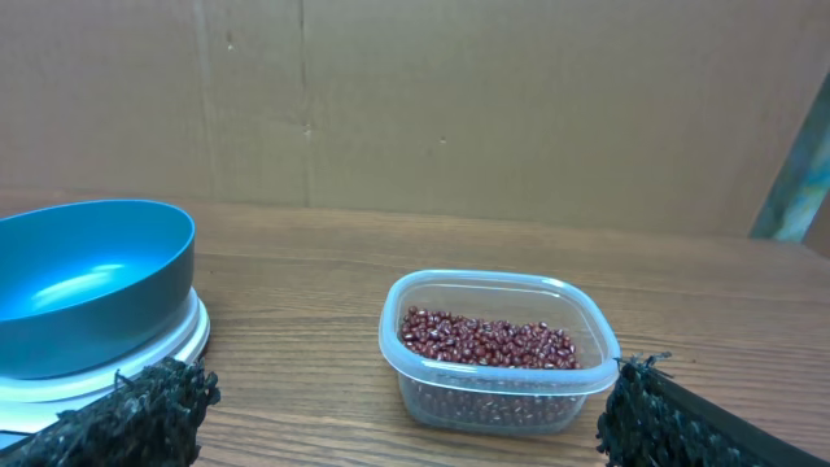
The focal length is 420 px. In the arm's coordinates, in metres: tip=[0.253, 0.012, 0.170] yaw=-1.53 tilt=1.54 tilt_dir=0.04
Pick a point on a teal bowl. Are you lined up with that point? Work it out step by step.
Teal bowl: at (96, 260)
Spot straight below the gripper: below the image
Gap right in the image ≈ -0.271 m
Gap up in the image ≈ 0.243 m
Image right, in the arm's axes = (cos(yaw), sin(yaw)) = (cos(-1.53), sin(-1.53)) = (0.041, -0.999)
Image up, in the arm's axes = (-sin(yaw), cos(yaw)) = (0.999, 0.041)
Move = gap right · image right + gap up · image up = -0.271 · (0.041, -0.999) + 0.243 · (0.999, 0.041) = (0.232, 0.281) m
Goal = tip + move = (0.253, 0.012) + (0.232, 0.281) = (0.485, 0.293) m
Distance to move = √(0.232² + 0.281²) = 0.364 m
Lined up (within 0.02 m)? 0.364 ≥ 0.02, so no
